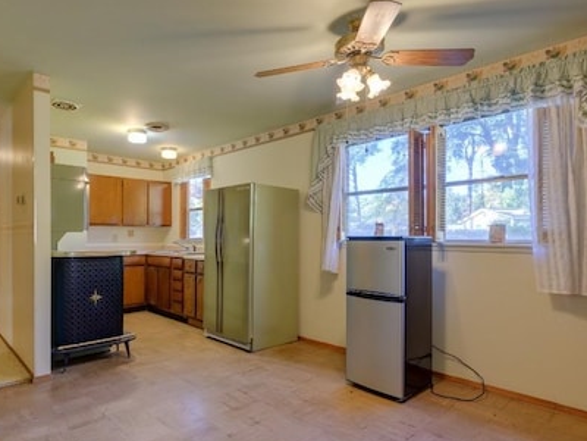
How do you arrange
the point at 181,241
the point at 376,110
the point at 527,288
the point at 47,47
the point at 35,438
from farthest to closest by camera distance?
the point at 181,241
the point at 376,110
the point at 527,288
the point at 47,47
the point at 35,438

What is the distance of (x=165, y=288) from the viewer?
5.43 metres

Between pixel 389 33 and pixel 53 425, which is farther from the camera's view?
pixel 389 33

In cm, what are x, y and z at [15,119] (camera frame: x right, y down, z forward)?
(-262, -95, 339)

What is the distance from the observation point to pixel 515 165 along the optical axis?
324cm

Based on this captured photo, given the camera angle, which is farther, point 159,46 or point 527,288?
point 527,288

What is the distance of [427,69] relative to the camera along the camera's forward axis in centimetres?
331

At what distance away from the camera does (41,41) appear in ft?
7.98

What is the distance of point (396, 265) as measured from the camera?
300 centimetres

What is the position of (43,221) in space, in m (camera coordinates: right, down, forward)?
(-2.04, 0.01, 2.93)

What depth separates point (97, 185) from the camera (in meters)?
5.63

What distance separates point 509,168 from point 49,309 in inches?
149

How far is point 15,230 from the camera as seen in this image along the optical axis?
337 centimetres

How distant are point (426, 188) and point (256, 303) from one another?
1935 millimetres

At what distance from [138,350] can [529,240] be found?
3537 millimetres

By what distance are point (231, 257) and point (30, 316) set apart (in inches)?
77.6

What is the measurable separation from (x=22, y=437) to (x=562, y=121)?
395 cm

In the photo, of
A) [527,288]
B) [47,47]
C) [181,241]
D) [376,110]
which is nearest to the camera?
[47,47]

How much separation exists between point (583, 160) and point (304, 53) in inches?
76.7

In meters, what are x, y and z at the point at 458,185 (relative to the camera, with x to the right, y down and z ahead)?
(1.31, -0.27, 3.48)

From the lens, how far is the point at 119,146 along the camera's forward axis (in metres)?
5.29

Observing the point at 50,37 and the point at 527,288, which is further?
the point at 527,288

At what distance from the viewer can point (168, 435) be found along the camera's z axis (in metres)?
2.22
